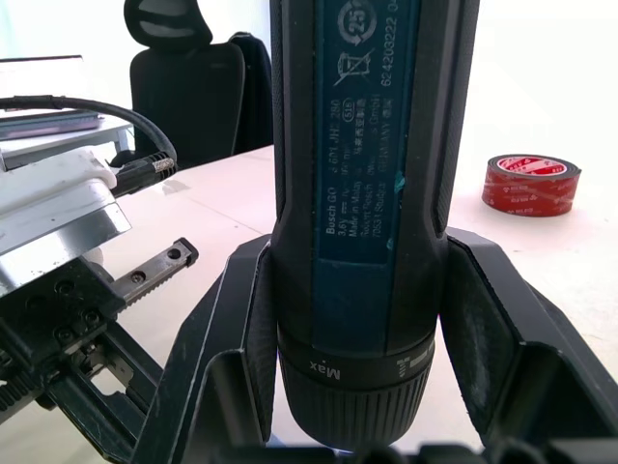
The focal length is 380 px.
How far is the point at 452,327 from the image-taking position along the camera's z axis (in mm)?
78

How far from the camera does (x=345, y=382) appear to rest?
0.08 m

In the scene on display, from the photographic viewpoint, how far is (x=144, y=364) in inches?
5.46

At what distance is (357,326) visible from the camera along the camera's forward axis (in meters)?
0.07

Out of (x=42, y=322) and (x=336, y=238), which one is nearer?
(x=336, y=238)

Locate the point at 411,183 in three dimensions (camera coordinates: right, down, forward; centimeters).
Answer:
(1.8, -0.8, 6.5)

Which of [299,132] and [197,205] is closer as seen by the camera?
[299,132]

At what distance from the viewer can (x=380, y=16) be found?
2.28 inches

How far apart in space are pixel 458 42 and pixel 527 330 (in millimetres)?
46

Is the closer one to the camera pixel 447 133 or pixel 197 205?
pixel 447 133

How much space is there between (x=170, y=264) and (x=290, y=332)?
0.297ft

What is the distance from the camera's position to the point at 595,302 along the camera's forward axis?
309 mm

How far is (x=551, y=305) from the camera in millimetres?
62

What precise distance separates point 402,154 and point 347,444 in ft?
0.23

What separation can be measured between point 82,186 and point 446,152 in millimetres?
79

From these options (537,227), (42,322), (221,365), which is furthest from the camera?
(537,227)

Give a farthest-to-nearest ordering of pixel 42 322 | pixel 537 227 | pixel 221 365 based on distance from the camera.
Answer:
1. pixel 537 227
2. pixel 42 322
3. pixel 221 365

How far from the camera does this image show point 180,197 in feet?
1.82

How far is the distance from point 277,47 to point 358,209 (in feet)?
0.10

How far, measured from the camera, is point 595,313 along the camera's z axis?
29.7 centimetres

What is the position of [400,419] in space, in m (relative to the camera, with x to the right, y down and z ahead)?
(0.022, 0.045, 0.089)

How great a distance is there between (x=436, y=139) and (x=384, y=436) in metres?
0.07

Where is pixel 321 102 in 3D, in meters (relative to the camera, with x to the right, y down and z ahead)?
(0.002, -0.021, 0.062)
